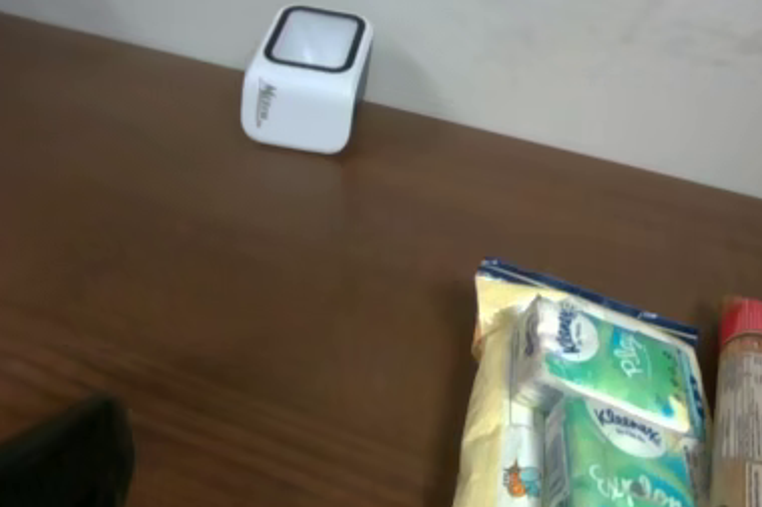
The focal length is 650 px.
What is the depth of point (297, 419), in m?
0.303
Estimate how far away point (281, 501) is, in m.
0.266
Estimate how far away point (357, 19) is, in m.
0.583
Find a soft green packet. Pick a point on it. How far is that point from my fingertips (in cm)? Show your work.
Where the fingertips would meet: pixel (446, 428), depth ~ 9.5 cm
Soft green packet: pixel (620, 505), depth ~ 22.8 cm
Forward = object depth - fingertip depth = 22.8 - 9.5 = 13.3 cm
Right of the fingertips ~ 6.1 cm
Down from the fingertips ~ 7.7 cm
Distance = sqrt(forward**2 + right**2 + down**2) = sqrt(13.3**2 + 6.1**2 + 7.7**2) = 16.5 cm
